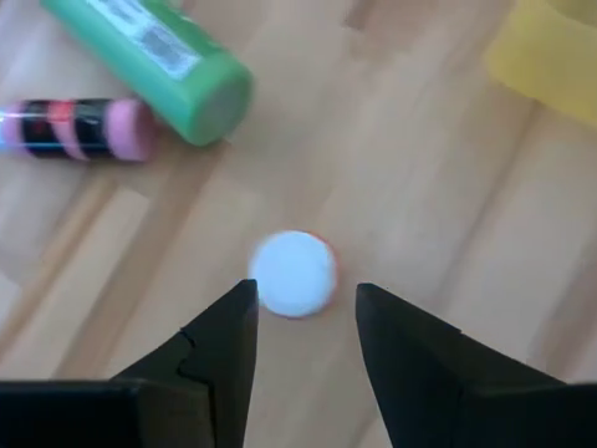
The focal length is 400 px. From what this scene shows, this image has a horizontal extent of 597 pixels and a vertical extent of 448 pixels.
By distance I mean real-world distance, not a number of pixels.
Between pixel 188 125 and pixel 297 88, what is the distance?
0.073 meters

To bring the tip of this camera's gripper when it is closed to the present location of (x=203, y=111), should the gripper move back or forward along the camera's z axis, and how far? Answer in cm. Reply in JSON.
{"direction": "forward", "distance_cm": 8.2}

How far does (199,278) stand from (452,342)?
17.0cm

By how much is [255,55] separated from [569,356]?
0.765 ft

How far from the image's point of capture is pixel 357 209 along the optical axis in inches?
8.79

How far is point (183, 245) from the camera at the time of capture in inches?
8.79

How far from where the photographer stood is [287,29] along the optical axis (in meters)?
0.238

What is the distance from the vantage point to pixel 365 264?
219 millimetres

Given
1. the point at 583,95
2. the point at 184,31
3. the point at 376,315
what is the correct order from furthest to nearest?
1. the point at 583,95
2. the point at 184,31
3. the point at 376,315

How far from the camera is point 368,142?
0.228 metres

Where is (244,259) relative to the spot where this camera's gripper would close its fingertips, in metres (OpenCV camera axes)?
(-0.033, 0.000, 0.112)

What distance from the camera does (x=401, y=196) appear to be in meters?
0.223

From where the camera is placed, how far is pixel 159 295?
8.67 inches

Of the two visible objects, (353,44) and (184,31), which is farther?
(353,44)

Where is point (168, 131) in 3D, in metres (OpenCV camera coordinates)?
(-0.077, -0.054, 0.232)

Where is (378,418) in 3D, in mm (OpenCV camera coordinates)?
(41, 100, 209)

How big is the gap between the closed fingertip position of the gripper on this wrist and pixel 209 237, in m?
0.126

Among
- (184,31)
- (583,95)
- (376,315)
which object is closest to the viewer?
(376,315)

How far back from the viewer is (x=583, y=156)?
0.732 feet

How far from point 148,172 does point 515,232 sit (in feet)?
0.671

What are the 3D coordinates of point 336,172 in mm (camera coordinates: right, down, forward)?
(21, -29, 226)

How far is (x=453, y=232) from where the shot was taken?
22.0 centimetres

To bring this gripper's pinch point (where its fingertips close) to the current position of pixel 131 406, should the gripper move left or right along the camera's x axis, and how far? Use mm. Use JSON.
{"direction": "left", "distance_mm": 17}

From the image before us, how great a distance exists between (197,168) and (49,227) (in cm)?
9.5

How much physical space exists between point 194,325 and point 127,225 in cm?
16.9

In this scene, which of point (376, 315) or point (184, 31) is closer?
point (376, 315)

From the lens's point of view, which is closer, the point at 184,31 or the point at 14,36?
the point at 184,31
